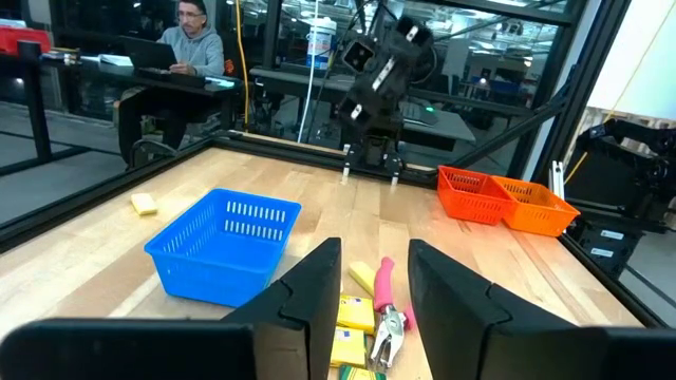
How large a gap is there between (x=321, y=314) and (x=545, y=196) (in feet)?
2.44

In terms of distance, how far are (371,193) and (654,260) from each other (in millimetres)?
2771

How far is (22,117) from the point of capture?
131.50 inches

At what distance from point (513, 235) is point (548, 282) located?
0.14 m

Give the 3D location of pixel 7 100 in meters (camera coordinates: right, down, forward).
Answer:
(-3.420, -0.951, 3.481)

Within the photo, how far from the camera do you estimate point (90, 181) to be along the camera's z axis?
2396 millimetres

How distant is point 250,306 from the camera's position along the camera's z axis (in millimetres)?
64

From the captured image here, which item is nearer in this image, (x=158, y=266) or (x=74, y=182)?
(x=158, y=266)

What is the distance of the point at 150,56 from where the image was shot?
2.05 metres

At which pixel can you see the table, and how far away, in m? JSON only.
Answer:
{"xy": [349, 223], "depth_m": 0.535}

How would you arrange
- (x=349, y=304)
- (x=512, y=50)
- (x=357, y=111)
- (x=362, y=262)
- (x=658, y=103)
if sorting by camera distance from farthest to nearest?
(x=512, y=50) → (x=658, y=103) → (x=357, y=111) → (x=362, y=262) → (x=349, y=304)

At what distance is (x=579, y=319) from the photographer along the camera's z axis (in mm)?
403

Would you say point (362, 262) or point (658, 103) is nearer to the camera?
point (362, 262)

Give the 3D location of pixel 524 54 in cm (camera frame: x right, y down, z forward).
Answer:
(179.5, -136.4, 332.3)

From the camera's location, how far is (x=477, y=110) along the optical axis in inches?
140.34

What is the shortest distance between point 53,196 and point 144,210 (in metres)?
2.26

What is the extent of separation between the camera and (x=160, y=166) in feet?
1.93

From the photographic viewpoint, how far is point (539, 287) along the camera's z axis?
45.2cm
